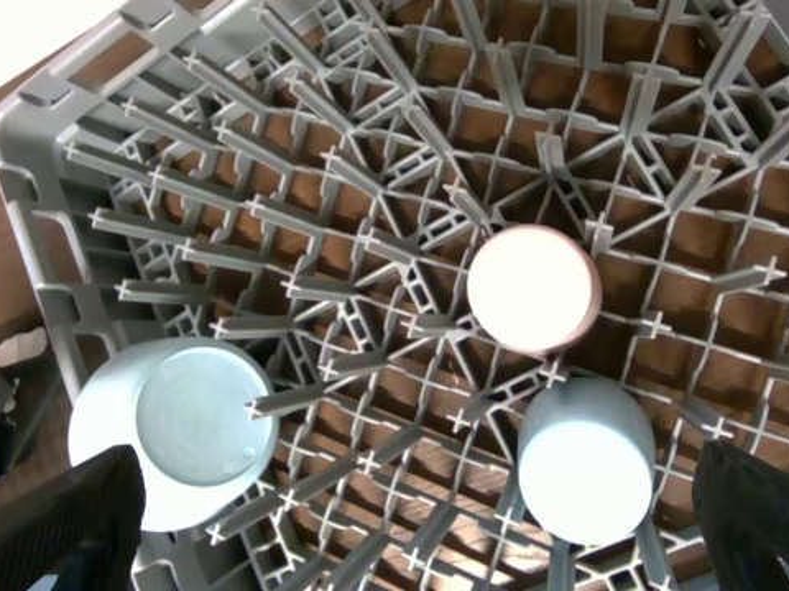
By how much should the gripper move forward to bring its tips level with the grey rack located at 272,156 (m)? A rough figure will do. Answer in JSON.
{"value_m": 0.29}
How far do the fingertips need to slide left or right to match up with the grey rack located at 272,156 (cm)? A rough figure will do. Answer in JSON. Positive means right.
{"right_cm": -10}
